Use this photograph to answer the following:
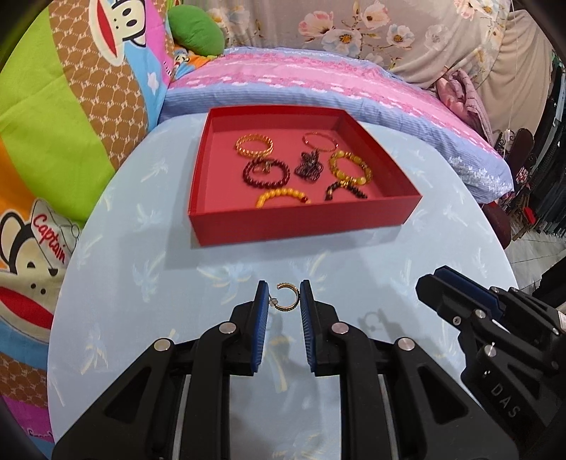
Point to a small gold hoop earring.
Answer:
(287, 297)

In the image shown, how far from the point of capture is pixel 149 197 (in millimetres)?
238

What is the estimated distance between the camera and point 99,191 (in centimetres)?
23.9

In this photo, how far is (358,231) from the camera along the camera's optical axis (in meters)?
0.23

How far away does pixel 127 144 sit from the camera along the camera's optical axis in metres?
0.29

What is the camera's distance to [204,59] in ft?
2.01

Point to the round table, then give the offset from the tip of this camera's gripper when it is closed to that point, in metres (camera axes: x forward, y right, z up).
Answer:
[142, 283], offset (0.042, -0.135, -0.017)

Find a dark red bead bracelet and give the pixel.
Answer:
(266, 172)

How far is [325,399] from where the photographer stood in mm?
130

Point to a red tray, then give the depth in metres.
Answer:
(301, 221), 0.199 metres

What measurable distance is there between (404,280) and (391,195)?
11.4 cm

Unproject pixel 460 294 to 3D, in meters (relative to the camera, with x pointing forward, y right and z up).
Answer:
(0.086, 0.097, -0.035)

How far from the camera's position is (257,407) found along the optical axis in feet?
0.41

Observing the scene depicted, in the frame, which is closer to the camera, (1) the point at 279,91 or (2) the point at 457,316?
(2) the point at 457,316

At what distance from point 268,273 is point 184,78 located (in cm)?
62.6

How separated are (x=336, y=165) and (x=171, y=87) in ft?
1.58

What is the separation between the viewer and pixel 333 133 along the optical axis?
0.37 m

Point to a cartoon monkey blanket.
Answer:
(71,106)

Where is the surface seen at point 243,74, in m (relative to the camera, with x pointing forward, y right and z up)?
(0.494, -0.112, 0.440)

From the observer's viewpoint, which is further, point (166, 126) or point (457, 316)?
point (166, 126)

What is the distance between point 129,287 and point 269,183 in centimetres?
19.5

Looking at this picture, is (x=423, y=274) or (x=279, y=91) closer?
(x=423, y=274)

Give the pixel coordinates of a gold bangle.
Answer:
[255, 146]
